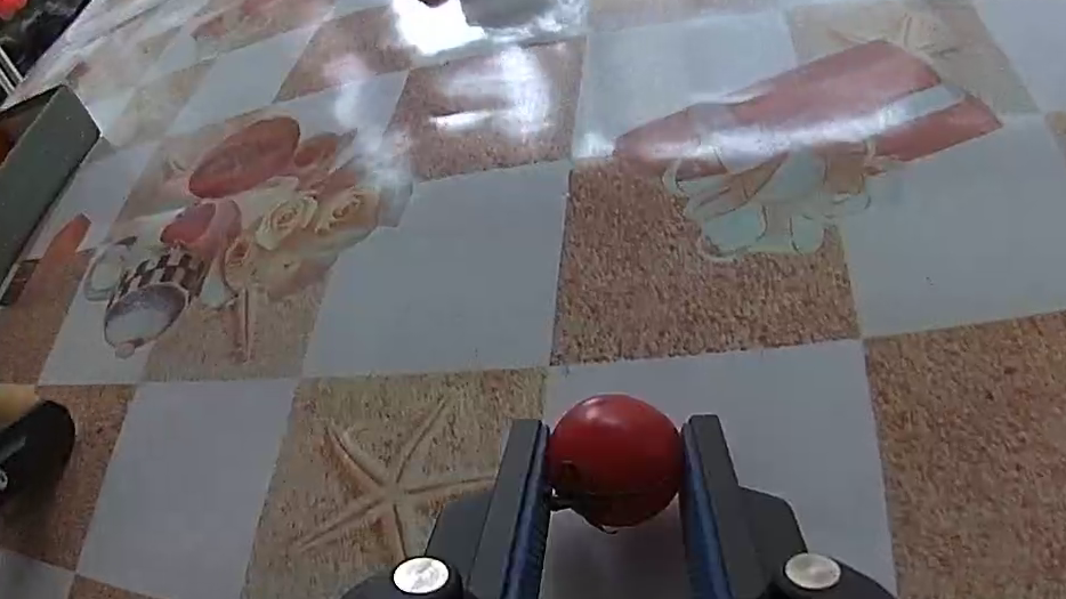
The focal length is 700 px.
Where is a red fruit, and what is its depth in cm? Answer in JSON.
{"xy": [612, 453], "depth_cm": 10.7}
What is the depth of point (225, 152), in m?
0.239
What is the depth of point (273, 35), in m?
0.298
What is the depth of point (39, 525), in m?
0.147
